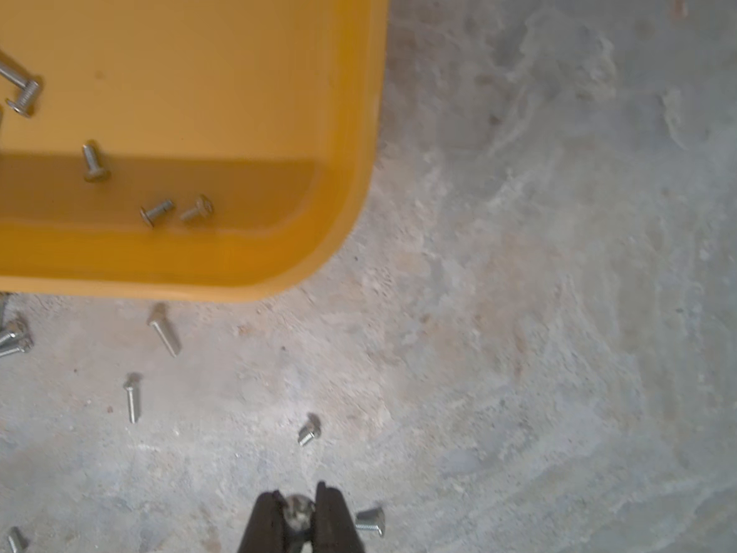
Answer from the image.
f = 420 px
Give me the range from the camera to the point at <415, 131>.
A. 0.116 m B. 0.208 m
B
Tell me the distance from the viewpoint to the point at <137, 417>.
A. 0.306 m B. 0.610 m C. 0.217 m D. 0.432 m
C
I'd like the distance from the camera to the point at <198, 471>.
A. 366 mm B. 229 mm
B
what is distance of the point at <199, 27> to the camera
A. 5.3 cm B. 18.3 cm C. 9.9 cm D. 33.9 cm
B
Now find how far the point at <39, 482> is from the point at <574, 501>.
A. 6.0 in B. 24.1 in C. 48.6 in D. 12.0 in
D
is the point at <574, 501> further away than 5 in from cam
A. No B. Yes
B
